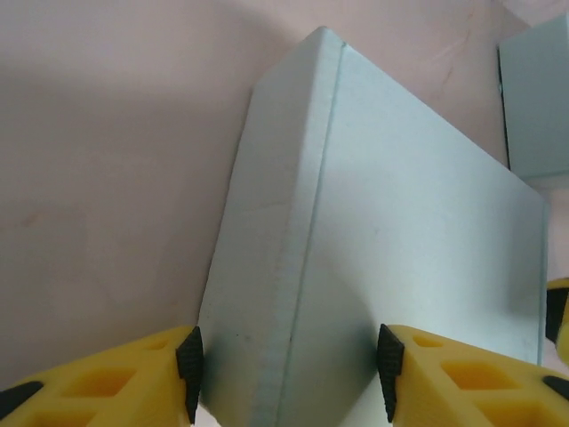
Camera-to-pixel (485, 34) range? Say it as you would aloud.
=> twenty-five centimetres
Quick one: depth of pixel (73, 18)? Say it as you would aloud.
=> nine centimetres
Is pixel (517, 257) nearer to the camera than pixel (187, 315), or the other way round?
=> pixel (187, 315)
What depth does the camera see pixel (62, 87) at? Say it as you would aloud.
=> nine centimetres
Please determine how far apart pixel (517, 257) and pixel (394, 130) are. Say it as you would aloud.
=> nine centimetres
Depth to pixel (394, 130), please. Say it as you would aloud.
=> ten centimetres
